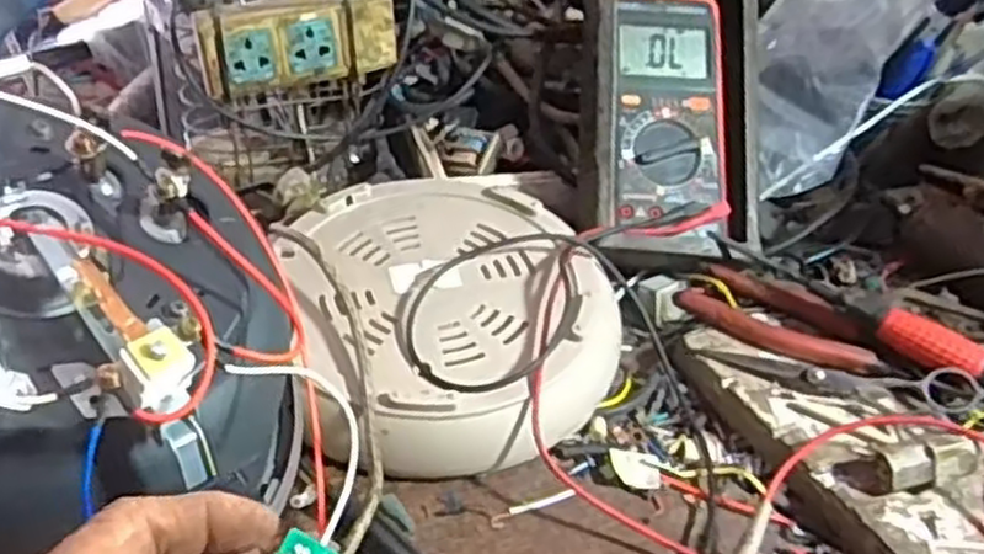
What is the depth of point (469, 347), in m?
0.531
